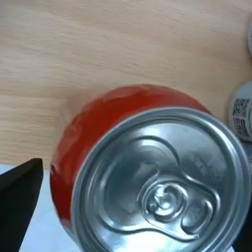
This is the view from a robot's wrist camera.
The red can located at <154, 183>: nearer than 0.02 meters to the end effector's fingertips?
no
